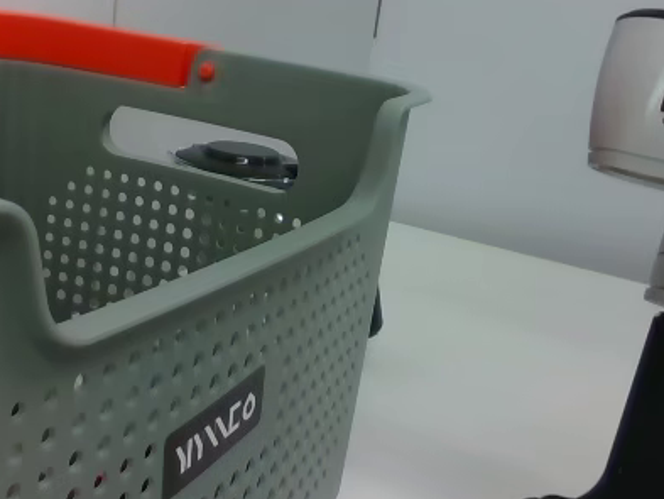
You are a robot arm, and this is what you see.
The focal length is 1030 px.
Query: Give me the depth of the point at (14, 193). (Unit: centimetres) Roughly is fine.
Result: 54
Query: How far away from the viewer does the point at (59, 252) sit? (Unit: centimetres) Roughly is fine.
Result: 54
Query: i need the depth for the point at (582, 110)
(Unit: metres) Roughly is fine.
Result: 0.94
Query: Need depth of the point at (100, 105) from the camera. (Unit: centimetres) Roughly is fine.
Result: 52
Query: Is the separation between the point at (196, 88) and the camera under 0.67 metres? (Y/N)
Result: Y
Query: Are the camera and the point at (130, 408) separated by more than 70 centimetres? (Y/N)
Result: N
